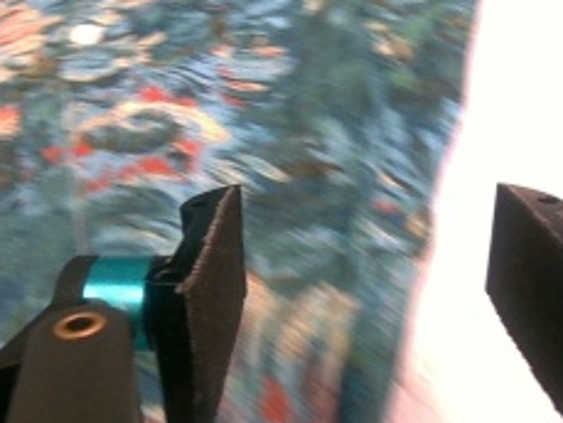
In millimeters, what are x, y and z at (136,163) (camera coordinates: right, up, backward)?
(-52, 17, -197)

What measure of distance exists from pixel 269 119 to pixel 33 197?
8.8 centimetres

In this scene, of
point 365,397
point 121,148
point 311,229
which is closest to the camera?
point 365,397

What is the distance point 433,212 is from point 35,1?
232mm

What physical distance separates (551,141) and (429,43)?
0.058 meters

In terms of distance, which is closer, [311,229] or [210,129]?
[311,229]

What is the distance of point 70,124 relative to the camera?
215mm

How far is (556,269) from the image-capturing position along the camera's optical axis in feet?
0.266

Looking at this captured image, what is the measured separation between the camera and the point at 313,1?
24.4 centimetres

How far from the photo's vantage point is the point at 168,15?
255 mm

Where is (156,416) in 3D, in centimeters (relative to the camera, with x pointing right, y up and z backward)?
(-2.8, -4.7, -12.2)

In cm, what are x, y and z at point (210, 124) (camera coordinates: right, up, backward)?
(-2.6, 3.3, -20.4)

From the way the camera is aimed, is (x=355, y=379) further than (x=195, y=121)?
No

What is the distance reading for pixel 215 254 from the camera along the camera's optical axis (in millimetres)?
90

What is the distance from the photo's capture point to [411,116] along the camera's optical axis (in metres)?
0.174

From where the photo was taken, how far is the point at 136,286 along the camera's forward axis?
81 millimetres

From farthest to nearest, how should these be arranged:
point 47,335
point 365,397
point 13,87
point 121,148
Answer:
point 13,87 → point 121,148 → point 365,397 → point 47,335

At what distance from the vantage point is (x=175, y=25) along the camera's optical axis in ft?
0.826

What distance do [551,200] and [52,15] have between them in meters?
0.256

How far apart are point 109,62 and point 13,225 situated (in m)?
0.088

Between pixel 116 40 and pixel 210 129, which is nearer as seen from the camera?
pixel 210 129

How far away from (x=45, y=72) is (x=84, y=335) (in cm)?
20.2

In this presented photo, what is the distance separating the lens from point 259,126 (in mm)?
199
